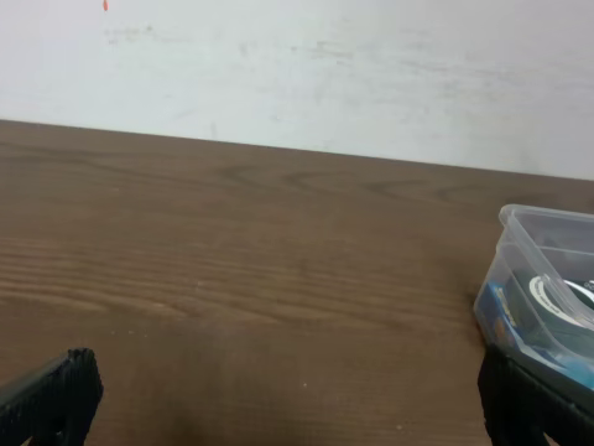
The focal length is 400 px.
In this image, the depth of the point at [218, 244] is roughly 39.0cm.
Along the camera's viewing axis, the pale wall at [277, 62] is 53.9cm out.
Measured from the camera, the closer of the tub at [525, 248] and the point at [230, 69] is the tub at [525, 248].
